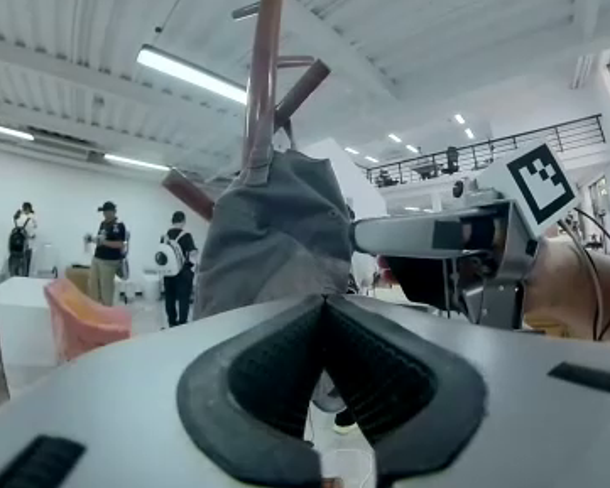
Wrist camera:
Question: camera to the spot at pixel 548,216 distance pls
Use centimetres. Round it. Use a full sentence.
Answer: The z-distance from the camera to the spot at pixel 548,216 is 14 cm.

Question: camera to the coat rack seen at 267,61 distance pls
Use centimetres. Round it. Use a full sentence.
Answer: The z-distance from the camera to the coat rack seen at 267,61 is 24 cm.

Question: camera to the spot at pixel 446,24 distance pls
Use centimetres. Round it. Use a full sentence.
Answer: The z-distance from the camera to the spot at pixel 446,24 is 133 cm.

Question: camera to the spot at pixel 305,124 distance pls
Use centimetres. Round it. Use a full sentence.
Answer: The z-distance from the camera to the spot at pixel 305,124 is 328 cm.

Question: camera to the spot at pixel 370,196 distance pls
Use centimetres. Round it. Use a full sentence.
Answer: The z-distance from the camera to the spot at pixel 370,196 is 608 cm.

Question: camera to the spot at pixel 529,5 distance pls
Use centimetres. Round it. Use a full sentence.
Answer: The z-distance from the camera to the spot at pixel 529,5 is 93 cm.

